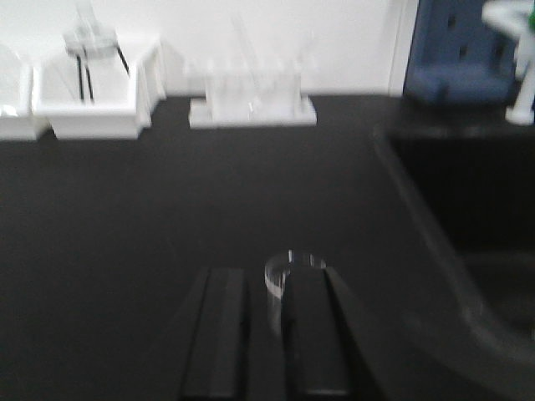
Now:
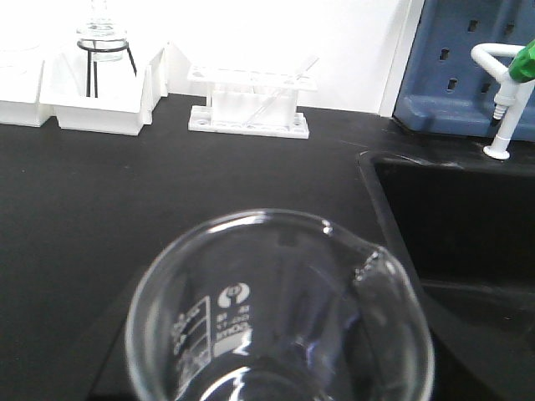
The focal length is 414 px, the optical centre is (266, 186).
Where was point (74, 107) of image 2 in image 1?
[70, 117]
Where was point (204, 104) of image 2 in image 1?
[203, 98]
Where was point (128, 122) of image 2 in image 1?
[126, 126]
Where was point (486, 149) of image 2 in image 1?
[507, 116]
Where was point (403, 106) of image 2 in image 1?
[414, 80]
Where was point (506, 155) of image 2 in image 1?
[529, 121]
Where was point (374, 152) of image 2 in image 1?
[389, 128]
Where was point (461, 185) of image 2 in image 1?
[485, 154]
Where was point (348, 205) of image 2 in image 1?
[366, 185]
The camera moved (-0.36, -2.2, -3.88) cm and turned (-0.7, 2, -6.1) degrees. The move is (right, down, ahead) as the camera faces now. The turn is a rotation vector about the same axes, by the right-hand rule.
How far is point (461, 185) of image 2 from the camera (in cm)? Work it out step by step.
Match in image 1: (485, 154)
Lens distortion: small
Corrected for the turn = (485, 154) rotated by (0.7, -2, 6.1) degrees = (469, 172)
Disparity in y = 172 - 185 = -13 px
Pixels from centre = 172 - 186 = -14 px
Depth = (focal length * move down - pixels from centre * move ahead) / disparity = (414 * (-2.2) - (-14) * (-3.88)) / (-13) = (-910.8 - 54.32) / (-13) = -965.12 / (-13) = 74.2 cm
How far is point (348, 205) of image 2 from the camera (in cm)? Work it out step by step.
Match in image 1: (366, 185)
Lens distortion: small
Corrected for the turn = (366, 185) rotated by (0.7, -2, 6.1) degrees = (351, 190)
Disparity in y = 190 - 205 = -15 px
Pixels from centre = 190 - 186 = 4 px
Depth = (focal length * move down - pixels from centre * move ahead) / disparity = (414 * (-2.2) - 4 * (-3.88)) / (-15) = (-910.8 - (-15.52)) / (-15) = -895.28 / (-15) = 59.7 cm
